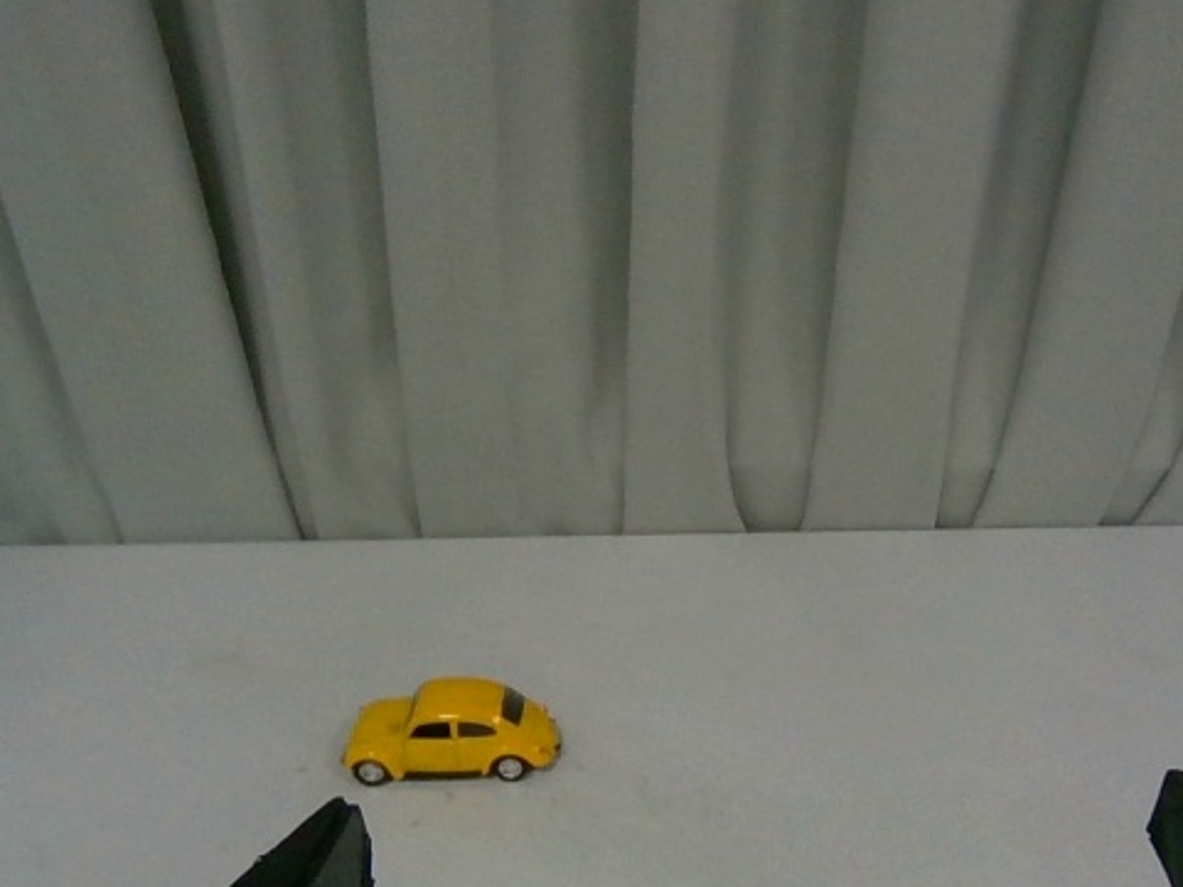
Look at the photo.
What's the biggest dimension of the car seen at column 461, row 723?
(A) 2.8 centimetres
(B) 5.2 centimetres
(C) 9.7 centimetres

C

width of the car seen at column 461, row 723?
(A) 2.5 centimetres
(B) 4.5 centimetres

B

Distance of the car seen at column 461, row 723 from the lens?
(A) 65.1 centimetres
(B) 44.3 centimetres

B

